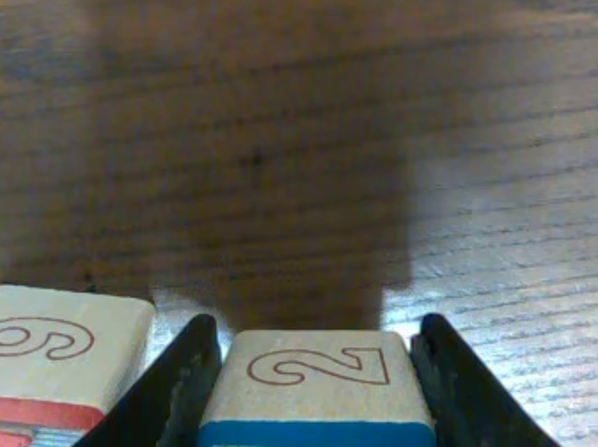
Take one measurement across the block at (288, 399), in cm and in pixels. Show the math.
Physical size ≈ 2.8 cm
Edge pixels: (210, 399), (423, 399)
Size in pixels = 423 − 210 = 213 px
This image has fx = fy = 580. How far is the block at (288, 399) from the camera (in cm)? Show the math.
Depth = focal length × physical size / size in pixels = 580 × 2.8 / 213 = 7.6 cm
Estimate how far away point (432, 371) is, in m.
0.076
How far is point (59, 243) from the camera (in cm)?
10.3
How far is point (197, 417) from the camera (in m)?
0.077
